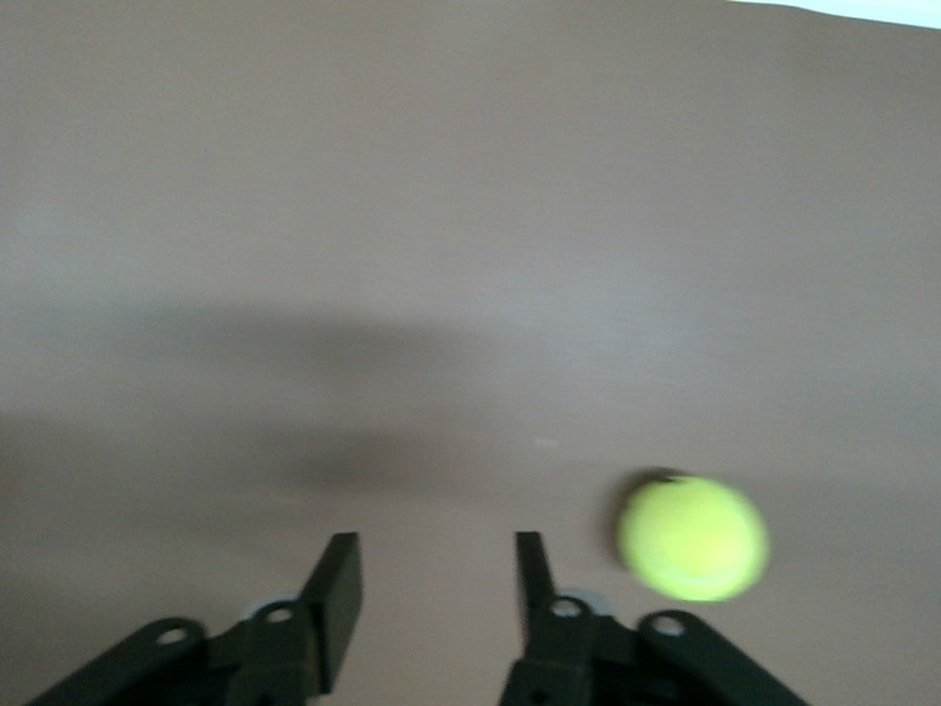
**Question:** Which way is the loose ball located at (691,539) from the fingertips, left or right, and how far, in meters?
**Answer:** Centering the tool tip on the loose ball located at (691,539) calls for a sideways translation of 0.122 meters to the right.

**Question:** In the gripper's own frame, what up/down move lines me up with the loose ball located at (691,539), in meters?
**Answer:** The up/down move of the end effector in its own frame that lines it up with the loose ball located at (691,539) is 0.047 meters down.

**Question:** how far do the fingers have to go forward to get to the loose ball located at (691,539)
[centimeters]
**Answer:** The forward distance from the fingertips along the approach axis to the loose ball located at (691,539) is 11.6 centimeters.

